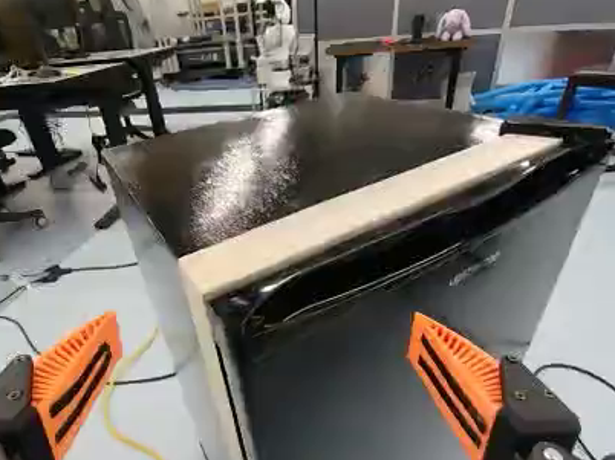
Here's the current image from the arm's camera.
Which of the spot at pixel (485, 58) or the spot at pixel (233, 202) is the shorter distance from the camera? Return JSON.

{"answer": "spot at pixel (233, 202)"}

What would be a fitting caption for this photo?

An orange-fingered gripper faces a dark-topped, boxy appliance in a cluttered workspace.

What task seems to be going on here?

The gripper seems to be approaching the front of a boxy appliance, perhaps to open its door.

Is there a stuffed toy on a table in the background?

Yes, there is.

I want to know how far the point at (372, 399) is from the camera. In metres, please. No need to be exact. Return JSON.

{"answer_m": 0.3}

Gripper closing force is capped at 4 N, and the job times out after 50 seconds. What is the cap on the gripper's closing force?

4 N

Need depth of the spot at pixel (594, 115) from the camera. In metres, please. No need to be exact. Return JSON.

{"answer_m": 2.9}

